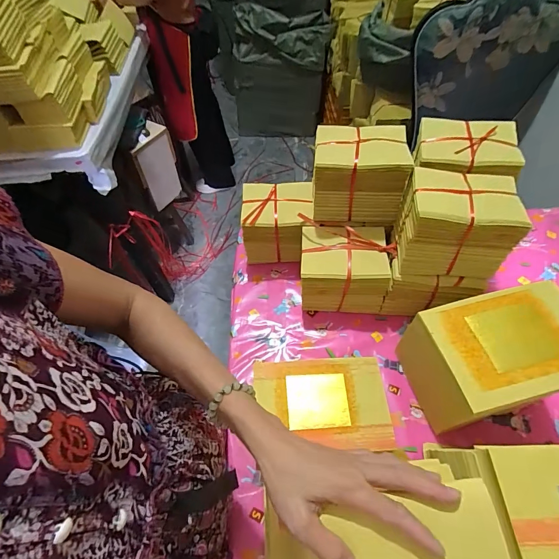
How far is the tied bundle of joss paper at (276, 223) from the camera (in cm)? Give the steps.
Endpoints: (276, 184), (276, 262)
Actual span ≈ 17.6 cm
Span in the image = 262 - 184 = 78 px
Focal length ≈ 340 px
Depth = focal length · actual span / span in the image = 340 · 17.6 / 78 = 76.7 cm
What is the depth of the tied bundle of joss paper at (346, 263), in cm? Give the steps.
Endpoints: (300, 270), (391, 270)
Actual span ≈ 18.8 cm
Span in the image = 391 - 300 = 91 px
Depth = focal length · actual span / span in the image = 340 · 18.8 / 91 = 70.2 cm
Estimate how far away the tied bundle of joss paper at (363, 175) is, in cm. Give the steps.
Endpoints: (313, 168), (413, 168)
Actual span ≈ 19.5 cm
Span in the image = 413 - 313 = 100 px
Depth = focal length · actual span / span in the image = 340 · 19.5 / 100 = 66.3 cm
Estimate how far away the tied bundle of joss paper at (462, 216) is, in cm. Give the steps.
Endpoints: (395, 223), (530, 222)
Actual span ≈ 23.3 cm
Span in the image = √((530 - 395)² + (223 - 222)²) = 135 px
Depth = focal length · actual span / span in the image = 340 · 23.3 / 135 = 58.7 cm
